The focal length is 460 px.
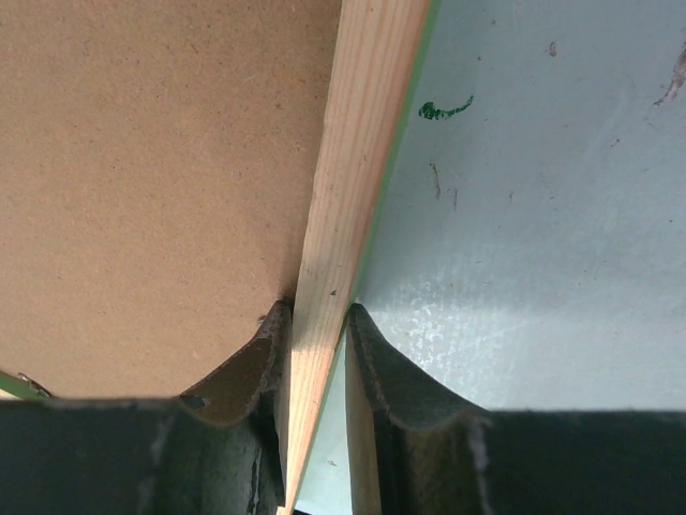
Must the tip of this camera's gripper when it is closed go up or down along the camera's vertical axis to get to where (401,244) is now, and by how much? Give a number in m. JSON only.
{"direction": "up", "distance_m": 0.021}

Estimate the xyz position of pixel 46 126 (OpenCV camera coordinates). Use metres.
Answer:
(-0.091, -0.040, 0.137)

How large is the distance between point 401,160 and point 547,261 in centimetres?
4.6

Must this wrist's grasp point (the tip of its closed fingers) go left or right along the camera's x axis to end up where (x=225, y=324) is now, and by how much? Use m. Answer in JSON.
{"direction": "left", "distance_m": 0.037}

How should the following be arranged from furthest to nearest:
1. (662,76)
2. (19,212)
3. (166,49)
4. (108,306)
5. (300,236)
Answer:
(108,306), (19,212), (300,236), (166,49), (662,76)

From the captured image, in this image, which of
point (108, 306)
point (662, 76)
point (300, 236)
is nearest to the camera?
point (662, 76)

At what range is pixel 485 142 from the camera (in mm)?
108

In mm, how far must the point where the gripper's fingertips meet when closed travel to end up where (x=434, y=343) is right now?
39

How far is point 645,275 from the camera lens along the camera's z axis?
11.5 cm

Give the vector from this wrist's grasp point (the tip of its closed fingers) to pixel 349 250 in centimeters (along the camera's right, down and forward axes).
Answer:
(0.9, -1.9, -2.3)

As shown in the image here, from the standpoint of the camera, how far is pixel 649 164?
0.329ft

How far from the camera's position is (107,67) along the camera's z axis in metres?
0.12

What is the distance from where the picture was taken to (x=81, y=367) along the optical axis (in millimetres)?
231

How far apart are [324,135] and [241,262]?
5.7 cm

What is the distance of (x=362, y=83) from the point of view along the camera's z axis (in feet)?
0.33

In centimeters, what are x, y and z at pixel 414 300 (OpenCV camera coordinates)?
(2.2, 1.4, 14.5)

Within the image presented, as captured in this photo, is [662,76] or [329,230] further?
[329,230]

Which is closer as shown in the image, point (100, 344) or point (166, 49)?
point (166, 49)

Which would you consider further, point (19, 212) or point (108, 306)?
point (108, 306)

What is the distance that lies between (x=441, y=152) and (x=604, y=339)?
7.1 cm

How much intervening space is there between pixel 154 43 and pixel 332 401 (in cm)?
14.7

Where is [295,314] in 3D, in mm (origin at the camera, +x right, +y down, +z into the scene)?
(-16, 19, 150)

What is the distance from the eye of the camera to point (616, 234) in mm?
112

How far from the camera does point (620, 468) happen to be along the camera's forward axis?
0.03 metres

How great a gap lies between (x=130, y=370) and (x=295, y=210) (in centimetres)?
14.1

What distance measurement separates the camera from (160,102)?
0.12 m

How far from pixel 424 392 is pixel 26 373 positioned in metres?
0.27
